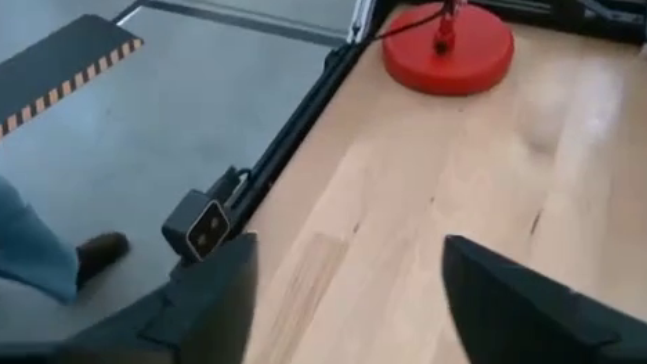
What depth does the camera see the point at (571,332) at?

approx. 6.3 cm

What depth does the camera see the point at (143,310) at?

approx. 6.7 cm

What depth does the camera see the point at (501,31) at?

approx. 51.3 cm

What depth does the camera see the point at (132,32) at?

approx. 222.2 cm

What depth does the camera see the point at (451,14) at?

approx. 47.8 cm

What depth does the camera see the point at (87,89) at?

approx. 197.0 cm

